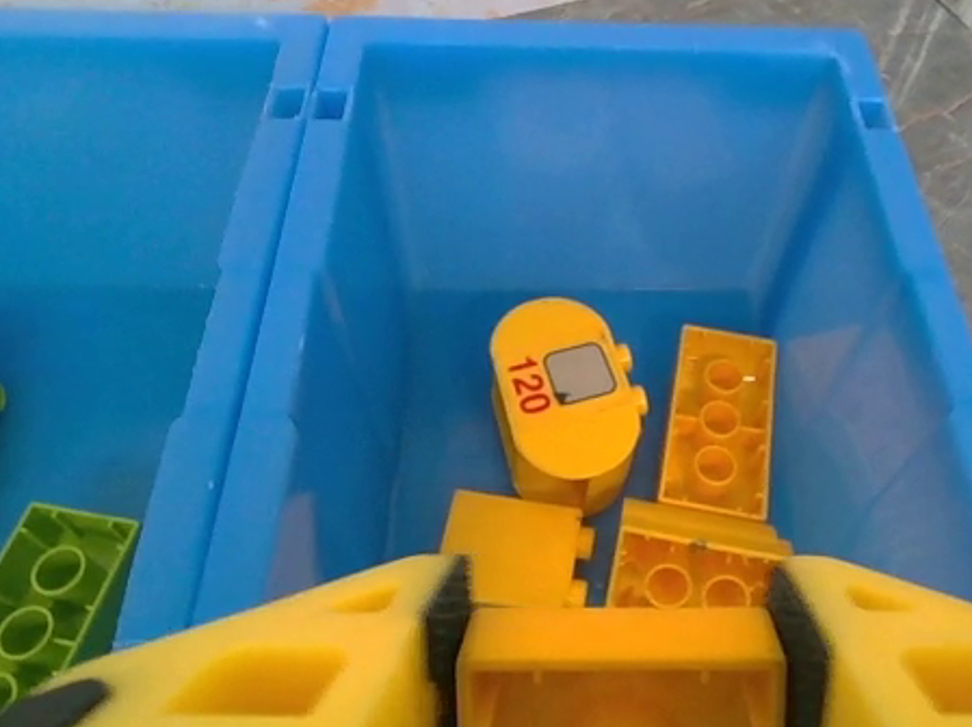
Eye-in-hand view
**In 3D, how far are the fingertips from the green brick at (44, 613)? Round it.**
0.20 m

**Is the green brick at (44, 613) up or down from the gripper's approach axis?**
down

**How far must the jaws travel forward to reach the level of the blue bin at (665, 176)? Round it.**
0.19 m

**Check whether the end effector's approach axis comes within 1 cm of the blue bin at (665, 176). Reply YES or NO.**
NO

